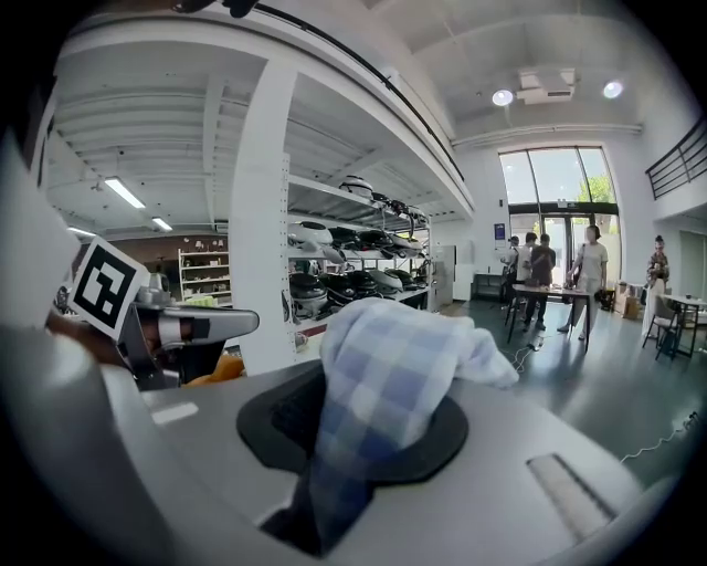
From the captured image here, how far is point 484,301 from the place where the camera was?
389.5cm

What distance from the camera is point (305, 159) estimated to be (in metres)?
2.019

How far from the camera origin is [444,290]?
446.1cm

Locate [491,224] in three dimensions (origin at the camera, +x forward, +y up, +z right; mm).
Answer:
(3699, 1503, 3667)

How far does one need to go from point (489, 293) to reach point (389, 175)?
3899 mm

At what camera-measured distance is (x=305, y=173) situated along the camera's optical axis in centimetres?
238.0

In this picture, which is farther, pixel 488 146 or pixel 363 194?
pixel 488 146

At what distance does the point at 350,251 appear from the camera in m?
1.143

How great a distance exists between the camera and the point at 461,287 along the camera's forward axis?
4.219 m

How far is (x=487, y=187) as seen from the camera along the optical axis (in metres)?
3.583

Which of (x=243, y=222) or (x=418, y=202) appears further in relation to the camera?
(x=418, y=202)

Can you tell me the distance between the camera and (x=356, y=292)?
4.669 feet

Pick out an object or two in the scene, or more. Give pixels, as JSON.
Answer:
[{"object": "cloth", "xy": [387, 366]}]

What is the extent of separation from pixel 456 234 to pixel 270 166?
5059mm

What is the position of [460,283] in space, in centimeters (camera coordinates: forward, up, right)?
(423.0, -9.6, 290.1)

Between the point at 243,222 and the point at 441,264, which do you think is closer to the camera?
the point at 243,222

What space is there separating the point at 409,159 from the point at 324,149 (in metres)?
1.104

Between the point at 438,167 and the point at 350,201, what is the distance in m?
1.891
